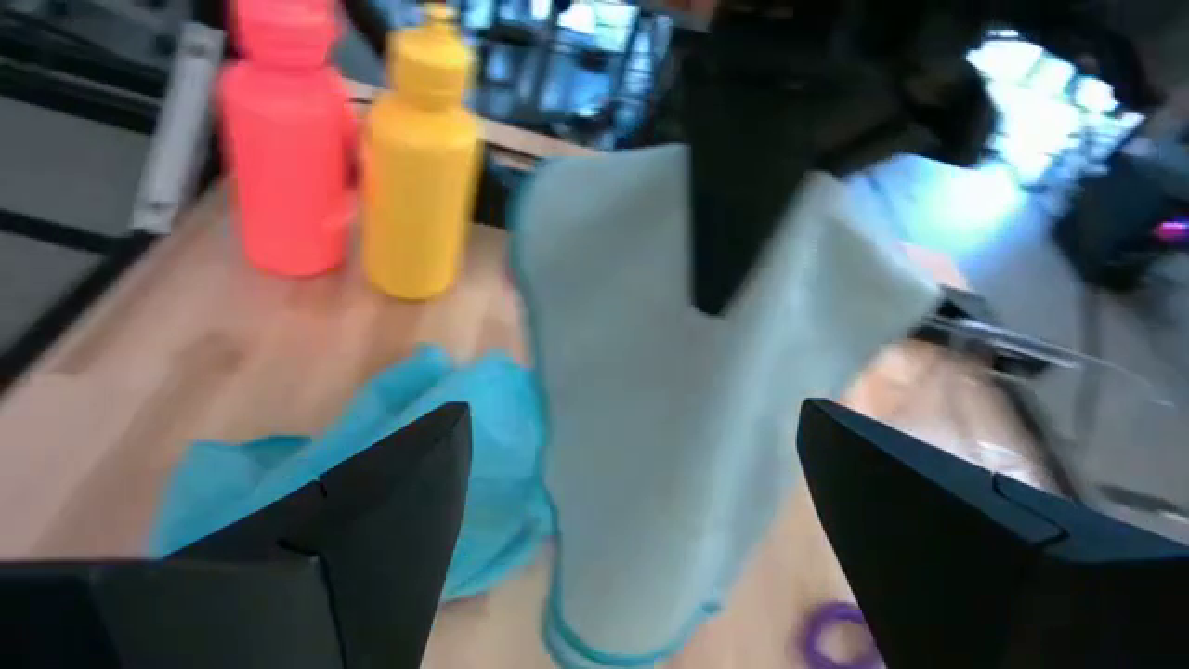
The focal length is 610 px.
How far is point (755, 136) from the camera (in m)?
0.161
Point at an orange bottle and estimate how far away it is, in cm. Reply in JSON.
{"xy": [287, 114], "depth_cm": 34.6}
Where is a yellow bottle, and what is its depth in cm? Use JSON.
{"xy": [422, 129], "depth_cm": 35.9}
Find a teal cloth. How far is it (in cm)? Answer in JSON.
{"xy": [233, 476], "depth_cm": 29.5}
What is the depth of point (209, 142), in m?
0.467
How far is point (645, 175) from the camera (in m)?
0.182
